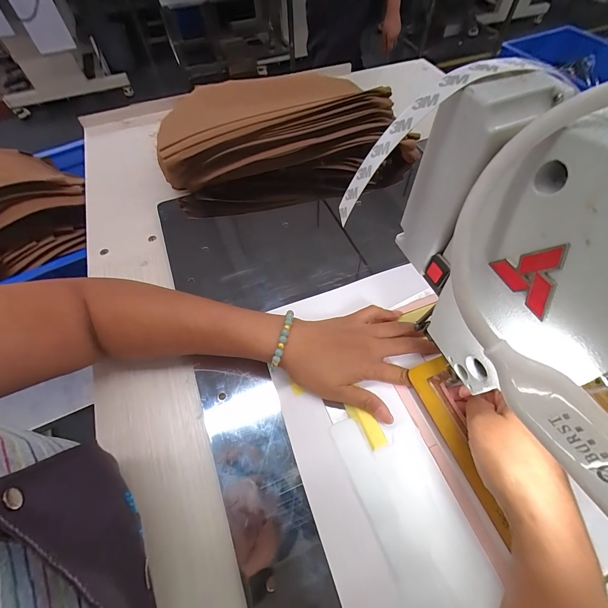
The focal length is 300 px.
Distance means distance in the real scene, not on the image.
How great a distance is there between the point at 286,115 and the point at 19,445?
1.568 feet

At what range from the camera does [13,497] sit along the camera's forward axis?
0.554ft

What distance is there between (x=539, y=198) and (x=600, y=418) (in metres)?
0.097

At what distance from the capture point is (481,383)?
22.2 cm

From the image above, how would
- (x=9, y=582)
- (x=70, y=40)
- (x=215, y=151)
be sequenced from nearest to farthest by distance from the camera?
(x=9, y=582) < (x=215, y=151) < (x=70, y=40)

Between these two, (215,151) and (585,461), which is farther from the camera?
(215,151)

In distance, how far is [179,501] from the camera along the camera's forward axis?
0.291m

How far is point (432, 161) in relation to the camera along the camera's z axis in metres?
0.195

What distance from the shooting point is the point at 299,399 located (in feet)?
1.038

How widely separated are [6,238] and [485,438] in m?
0.712

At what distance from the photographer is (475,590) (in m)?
0.224

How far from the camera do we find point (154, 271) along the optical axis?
428mm

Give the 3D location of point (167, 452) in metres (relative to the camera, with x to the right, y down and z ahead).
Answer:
(-0.139, 0.151, 0.310)

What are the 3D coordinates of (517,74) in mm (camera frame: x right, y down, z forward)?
(110, -118, 156)

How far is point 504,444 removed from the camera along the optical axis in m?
0.214

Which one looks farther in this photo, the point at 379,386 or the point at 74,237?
the point at 74,237

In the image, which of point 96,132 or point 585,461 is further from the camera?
point 96,132

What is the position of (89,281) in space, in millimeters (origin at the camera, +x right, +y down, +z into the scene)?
(-227, -24, 321)

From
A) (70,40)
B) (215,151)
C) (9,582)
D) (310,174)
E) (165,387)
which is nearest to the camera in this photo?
(9,582)

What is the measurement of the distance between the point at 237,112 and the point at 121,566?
1.770 ft

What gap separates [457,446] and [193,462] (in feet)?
0.838

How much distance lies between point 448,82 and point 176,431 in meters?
0.361

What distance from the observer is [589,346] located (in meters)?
0.134
